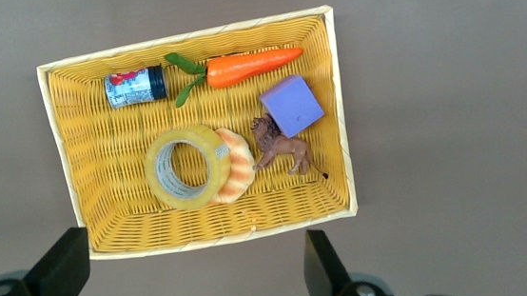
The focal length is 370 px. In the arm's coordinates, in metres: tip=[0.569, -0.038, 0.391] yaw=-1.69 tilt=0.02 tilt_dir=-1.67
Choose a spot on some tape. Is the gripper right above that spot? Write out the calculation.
Tape: at (187, 201)
Spot straight below the gripper: (209, 114)
Offset right in the picture ≈ -0.029 m
Offset up in the picture ≈ -0.109 m
Picture right, in the arm's axes = (cos(yaw), sin(yaw)) = (cos(-1.69), sin(-1.69)) = (-0.119, -0.993)
Picture up, in the arm's axes = (-sin(yaw), cos(yaw)) = (0.993, -0.119)
Move = offset right * picture right + offset up * picture up = -0.029 * (-0.119, -0.993) + (-0.109) * (0.993, -0.119) = (-0.105, 0.042) m
Goal = tip + move = (0.569, -0.038) + (-0.105, 0.042) = (0.464, 0.004) m
Length of the move = sqrt((-0.105)^2 + 0.042^2) = 0.113 m
Lined up (within 0.02 m)? 0.113 >= 0.02, so no
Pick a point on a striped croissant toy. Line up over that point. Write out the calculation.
Striped croissant toy: at (242, 165)
Spot straight below the gripper: (209, 114)
Offset right in the picture ≈ 0.047 m
Offset up in the picture ≈ -0.069 m
Picture right, in the arm's axes = (cos(yaw), sin(yaw)) = (cos(-1.69), sin(-1.69)) = (-0.119, -0.993)
Picture up, in the arm's axes = (-sin(yaw), cos(yaw)) = (0.993, -0.119)
Move = offset right * picture right + offset up * picture up = 0.047 * (-0.119, -0.993) + (-0.069) * (0.993, -0.119) = (-0.074, -0.038) m
Goal = tip + move = (0.569, -0.038) + (-0.074, -0.038) = (0.495, -0.076) m
Length of the move = sqrt((-0.074)^2 + (-0.038)^2) = 0.083 m
Lined up to begin with (within 0.02 m)? 0.083 >= 0.02, so no
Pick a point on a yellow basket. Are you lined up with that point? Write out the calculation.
Yellow basket: at (185, 41)
Spot straight below the gripper: (209, 114)
Offset right in the picture ≈ -0.029 m
Offset up in the picture ≈ 0.104 m
Picture right, in the arm's axes = (cos(yaw), sin(yaw)) = (cos(-1.69), sin(-1.69)) = (-0.119, -0.993)
Picture up, in the arm's axes = (-sin(yaw), cos(yaw)) = (0.993, -0.119)
Move = offset right * picture right + offset up * picture up = -0.029 * (-0.119, -0.993) + 0.104 * (0.993, -0.119) = (0.107, 0.016) m
Goal = tip + move = (0.569, -0.038) + (0.107, 0.016) = (0.676, -0.022) m
Length of the move = sqrt(0.107^2 + 0.016^2) = 0.108 m
Lined up (within 0.02 m)? 0.108 >= 0.02, so no
